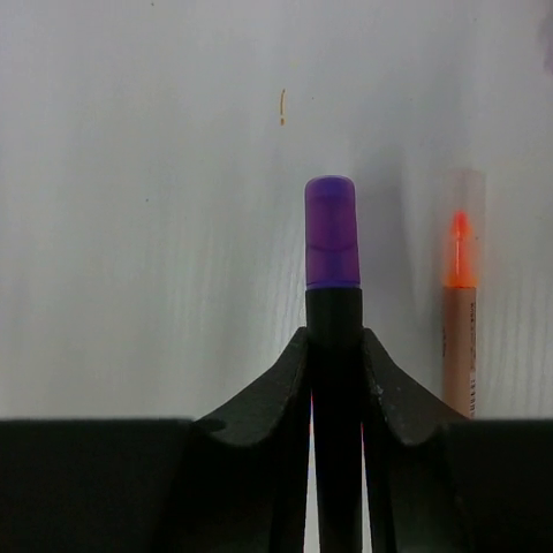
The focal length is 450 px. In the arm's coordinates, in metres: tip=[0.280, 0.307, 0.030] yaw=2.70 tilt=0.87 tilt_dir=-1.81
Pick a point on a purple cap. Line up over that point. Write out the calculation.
Purple cap: at (332, 252)
Spot straight below the gripper: (348, 332)
Offset right in the picture ~ 0.003 m
Offset up in the picture ~ 0.028 m
Picture right, in the arm's axes = (cos(yaw), sin(yaw)) = (cos(2.70), sin(2.70)) = (-0.904, 0.427)
Picture up, in the arm's axes = (-sin(yaw), cos(yaw)) = (-0.427, -0.904)
Move = offset right * picture right + offset up * picture up = 0.003 * (-0.904, 0.427) + 0.028 * (-0.427, -0.904) = (-0.015, -0.024) m
Goal = tip + move = (0.280, 0.307) + (-0.015, -0.024) = (0.265, 0.283) m
Length of the move = sqrt((-0.015)**2 + (-0.024)**2) = 0.028 m
Lined up to begin with (within 0.02 m)? 0.028 >= 0.02, so no
